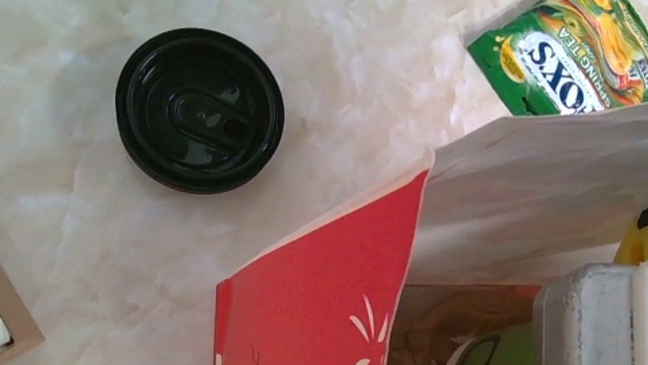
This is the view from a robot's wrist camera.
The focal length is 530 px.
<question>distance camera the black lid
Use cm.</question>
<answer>30.4</answer>
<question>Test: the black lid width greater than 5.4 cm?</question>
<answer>yes</answer>
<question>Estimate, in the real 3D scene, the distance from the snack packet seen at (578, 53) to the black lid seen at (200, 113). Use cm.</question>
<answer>28.6</answer>
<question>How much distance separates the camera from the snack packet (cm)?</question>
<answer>40.7</answer>
